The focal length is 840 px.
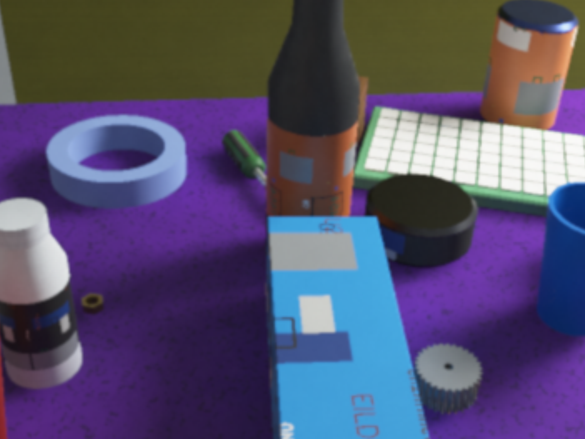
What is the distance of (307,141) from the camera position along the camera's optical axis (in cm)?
54.1

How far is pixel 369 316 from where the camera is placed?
0.47 m

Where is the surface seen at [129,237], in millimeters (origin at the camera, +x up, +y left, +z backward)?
(-14, 120, -638)

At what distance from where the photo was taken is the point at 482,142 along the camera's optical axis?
2.440ft

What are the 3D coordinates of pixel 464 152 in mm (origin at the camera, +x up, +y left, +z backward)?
(58, -150, -728)

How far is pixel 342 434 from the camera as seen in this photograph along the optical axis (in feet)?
1.32

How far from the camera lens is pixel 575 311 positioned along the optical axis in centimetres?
54.5

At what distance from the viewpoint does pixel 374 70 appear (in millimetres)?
1068

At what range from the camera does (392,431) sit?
0.40 metres

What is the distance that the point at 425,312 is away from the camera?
57.6 centimetres

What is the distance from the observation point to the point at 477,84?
1101mm
